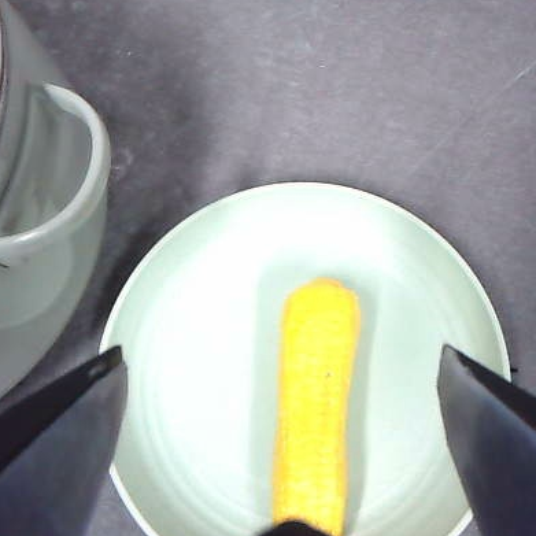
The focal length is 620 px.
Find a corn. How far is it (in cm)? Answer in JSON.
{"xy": [314, 395], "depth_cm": 28.2}
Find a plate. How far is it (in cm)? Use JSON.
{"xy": [192, 355], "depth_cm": 32.6}
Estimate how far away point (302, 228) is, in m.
0.340
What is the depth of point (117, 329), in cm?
31.4
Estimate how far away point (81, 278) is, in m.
0.307
